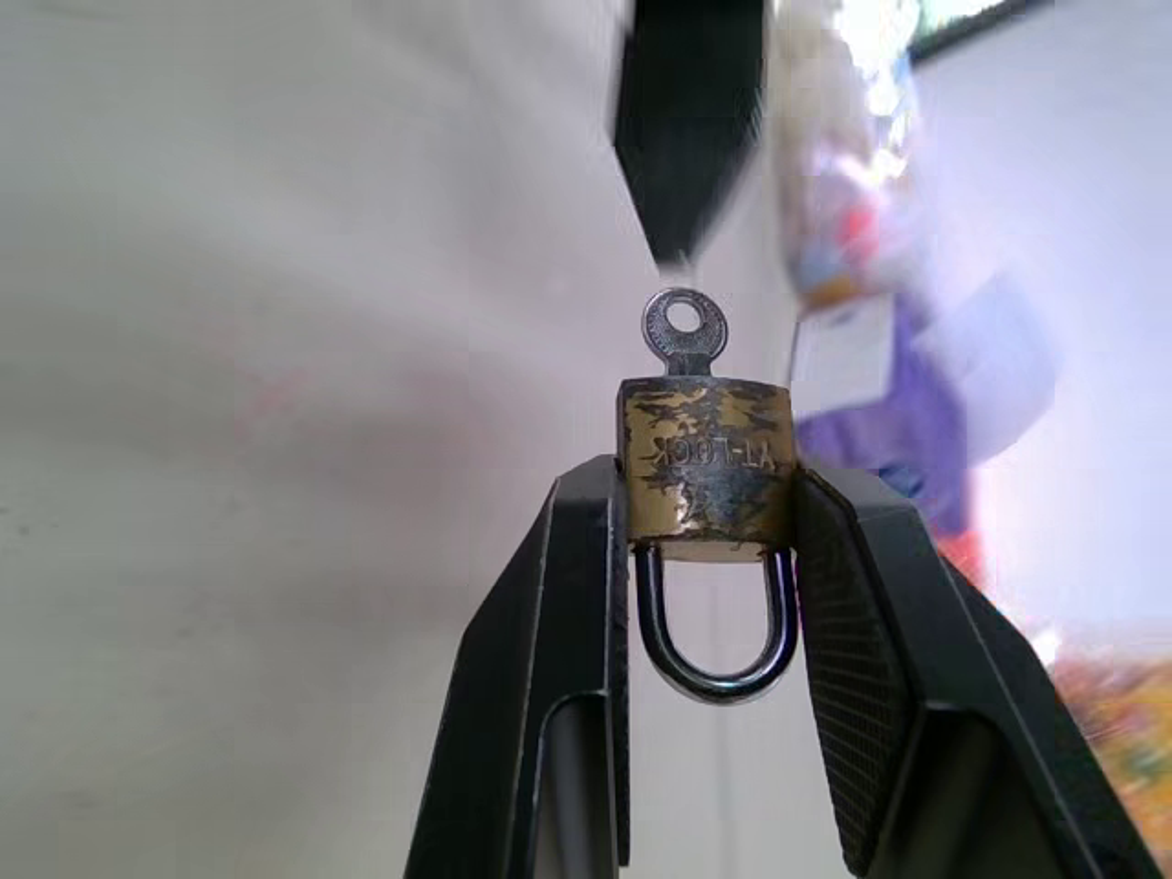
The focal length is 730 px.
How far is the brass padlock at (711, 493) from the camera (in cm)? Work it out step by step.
Physical size: about 5.8 cm
Edges: (691, 290), (733, 700)
Apparent size = sqrt((733 - 691)^2 + (700 - 290)^2) = 412 px
Distance = focal length * physical size / apparent size = 730 * 5.8 / 412 = 10.3 cm
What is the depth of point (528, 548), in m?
0.07
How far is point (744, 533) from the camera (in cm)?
8.8
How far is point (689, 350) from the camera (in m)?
0.11
